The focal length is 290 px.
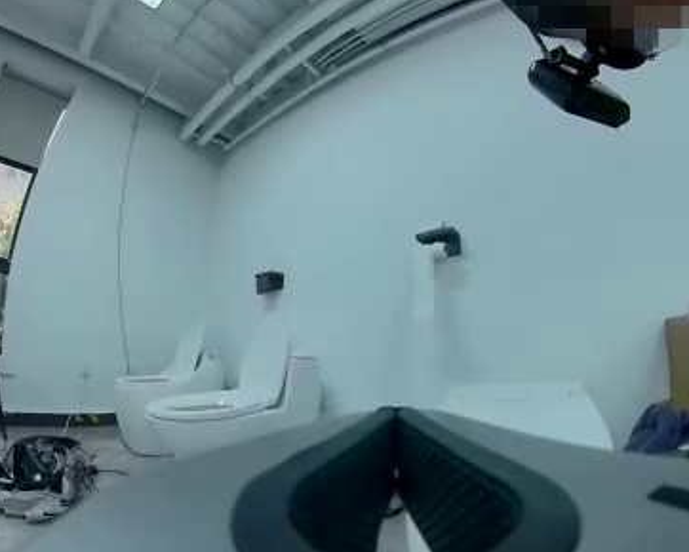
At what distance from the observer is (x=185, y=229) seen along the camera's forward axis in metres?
2.441

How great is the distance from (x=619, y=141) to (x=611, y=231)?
1.277ft

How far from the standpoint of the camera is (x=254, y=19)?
167.8 cm

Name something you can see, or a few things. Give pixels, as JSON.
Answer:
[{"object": "toilet", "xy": [531, 417]}]

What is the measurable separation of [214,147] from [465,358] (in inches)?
117.08

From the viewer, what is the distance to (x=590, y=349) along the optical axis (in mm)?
763

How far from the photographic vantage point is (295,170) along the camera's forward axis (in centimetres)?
193.8

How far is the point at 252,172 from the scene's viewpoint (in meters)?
2.321

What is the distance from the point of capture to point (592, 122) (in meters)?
0.825

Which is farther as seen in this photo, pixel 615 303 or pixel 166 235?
pixel 166 235

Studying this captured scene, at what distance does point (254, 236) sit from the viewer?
2110 mm

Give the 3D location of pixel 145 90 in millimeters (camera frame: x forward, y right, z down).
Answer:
(2038, -1778, -1567)

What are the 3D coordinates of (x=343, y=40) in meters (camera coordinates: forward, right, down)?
(1.628, -0.057, -1.586)

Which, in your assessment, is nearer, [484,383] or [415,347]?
[484,383]

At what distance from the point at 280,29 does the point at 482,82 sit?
1.504 m

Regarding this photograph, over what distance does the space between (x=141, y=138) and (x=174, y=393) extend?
2148 millimetres

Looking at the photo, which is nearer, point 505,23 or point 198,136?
point 505,23

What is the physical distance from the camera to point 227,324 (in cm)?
215.4
